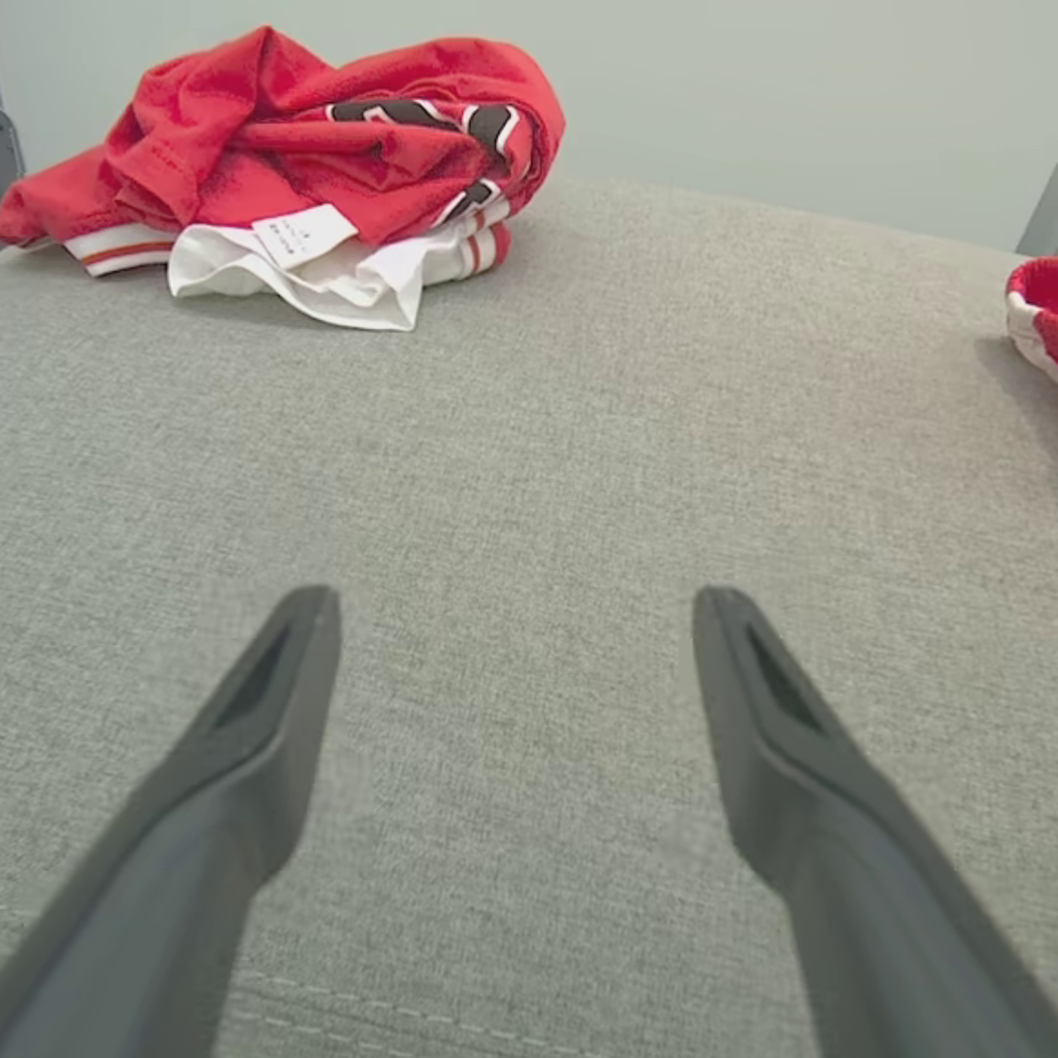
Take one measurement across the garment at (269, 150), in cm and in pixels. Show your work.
Actual span ≈ 20.5 cm
Endpoints: (52, 165), (560, 131)
Span in the image = sqrt((560 - 52)^2 + (165 - 131)^2) = 509 px
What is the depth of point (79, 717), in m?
0.21
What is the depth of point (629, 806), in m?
0.21
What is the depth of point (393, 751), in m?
0.21
